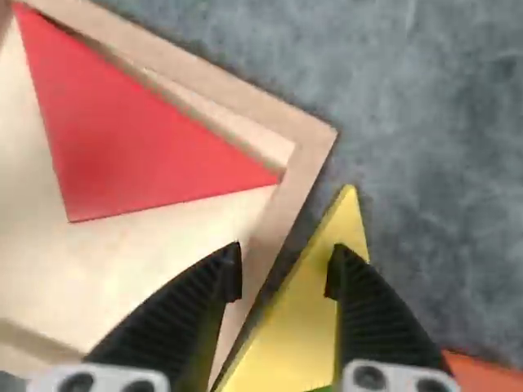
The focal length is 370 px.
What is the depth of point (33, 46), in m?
0.115
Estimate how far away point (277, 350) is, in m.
0.130
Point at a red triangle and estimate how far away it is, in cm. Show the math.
Location: (140, 154)
Endpoints: (66, 212), (148, 90)
Size in the image = sqrt((148 - 66)^2 + (212 - 90)^2) = 147 px
Physical size ≈ 4.7 cm
Depth = focal length * physical size / size in the image = 370 * 4.7 / 147 = 11.8 cm
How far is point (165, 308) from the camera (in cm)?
9.4
